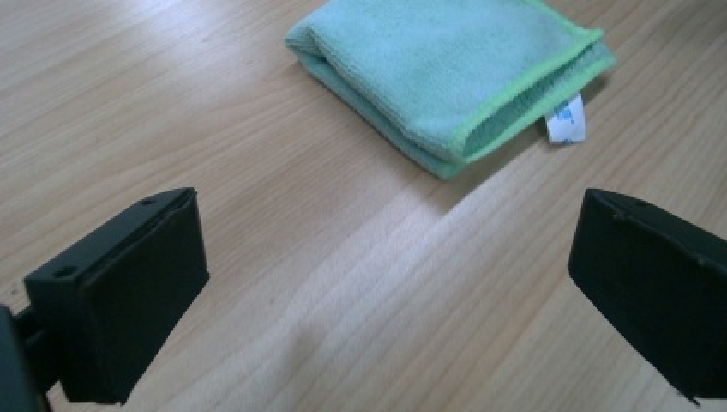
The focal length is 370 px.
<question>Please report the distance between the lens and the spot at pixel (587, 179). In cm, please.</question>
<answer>17.2</answer>
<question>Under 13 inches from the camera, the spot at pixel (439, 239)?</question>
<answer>yes</answer>
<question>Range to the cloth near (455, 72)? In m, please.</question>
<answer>0.172</answer>
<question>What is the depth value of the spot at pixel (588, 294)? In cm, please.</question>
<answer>8.2</answer>
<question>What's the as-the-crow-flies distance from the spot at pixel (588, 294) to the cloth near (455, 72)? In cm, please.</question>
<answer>12.2</answer>
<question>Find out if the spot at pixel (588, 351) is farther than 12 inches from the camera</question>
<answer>no</answer>
